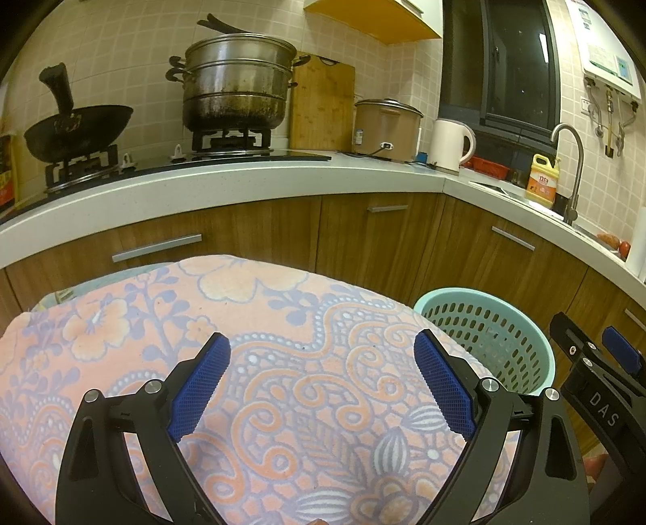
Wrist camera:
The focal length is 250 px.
depth from camera for the floral cloth at column 283, row 384
Give it in mm. Answer in a sentence.
=> The z-distance from the camera to the floral cloth at column 283, row 384 is 164 mm.
Which is nearer to us in this shot, point column 116, row 196 or point column 343, row 276? Answer in a sentence.
=> The nearer to the camera, of point column 116, row 196 and point column 343, row 276, is point column 116, row 196.
Find the distance between point column 330, row 465 and the camera. Give it in mm. Answer in a sentence.
=> In camera coordinates, point column 330, row 465 has a depth of 115 mm.
How much further from the lens than point column 357, row 471 is point column 270, row 111 in mm? Answer in a sentence.
=> Along the optical axis, point column 270, row 111 is offset behind point column 357, row 471 by 391 mm.
